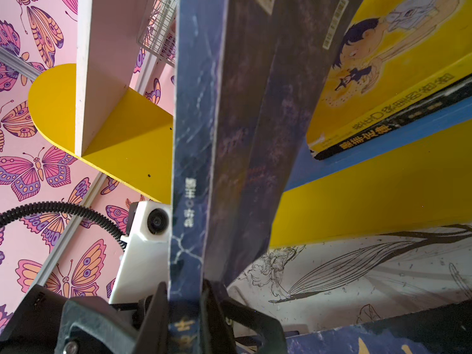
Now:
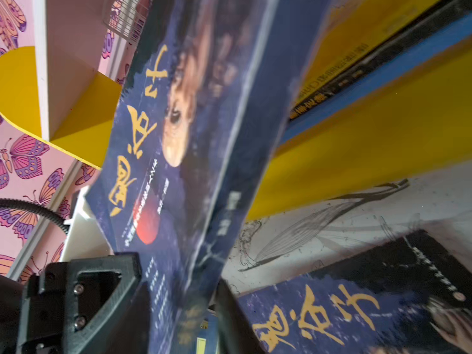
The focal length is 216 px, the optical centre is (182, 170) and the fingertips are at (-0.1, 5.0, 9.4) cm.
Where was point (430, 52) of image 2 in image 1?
out of view
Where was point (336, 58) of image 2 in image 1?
[408, 88]
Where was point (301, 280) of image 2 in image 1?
[352, 331]
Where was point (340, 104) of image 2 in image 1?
[409, 136]
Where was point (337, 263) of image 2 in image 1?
[399, 317]
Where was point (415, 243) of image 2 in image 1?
out of view
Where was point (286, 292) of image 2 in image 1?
[334, 344]
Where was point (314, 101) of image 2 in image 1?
[374, 133]
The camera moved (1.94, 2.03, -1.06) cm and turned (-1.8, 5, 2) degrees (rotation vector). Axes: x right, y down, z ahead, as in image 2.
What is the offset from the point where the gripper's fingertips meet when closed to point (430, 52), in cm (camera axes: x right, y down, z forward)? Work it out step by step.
Match in image 1: out of view, so can't triangulate
Depth ≈ 14.8 cm
Right of the camera ≈ 17.1 cm
Down from the camera ≈ -7.6 cm
Offset = (right, down, depth) − fingertips = (17.1, -7.6, 14.8) − (-0.1, 5.0, 9.4) = (17.2, -12.6, 5.4) cm
Between the fingers? no
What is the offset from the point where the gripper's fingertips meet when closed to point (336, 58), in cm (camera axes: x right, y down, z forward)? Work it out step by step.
Match in image 1: (408, 88)
Lens distortion: small
Without the rotation = (408, 88) rotated by (1.8, -5, -2) degrees = (371, 80)
Parallax in x = 371 − 336 = 35 px
Pixels from centre = 371 − 182 = 189 px
Depth = (focal length × move right − pixels from centre × move ahead) ÷ parallax = (216 × 1.94 − 189 × (-1.06)) ÷ 35 = (419.04 − (-200.34)) ÷ 35 = 619.38 ÷ 35 = 17.7 cm
Right of the camera ≈ 12.7 cm
Down from the camera ≈ -8.7 cm
Offset = (right, down, depth) − fingertips = (12.7, -8.7, 17.7) − (-0.1, 5.0, 9.4) = (12.8, -13.7, 8.3) cm
Between the fingers? no
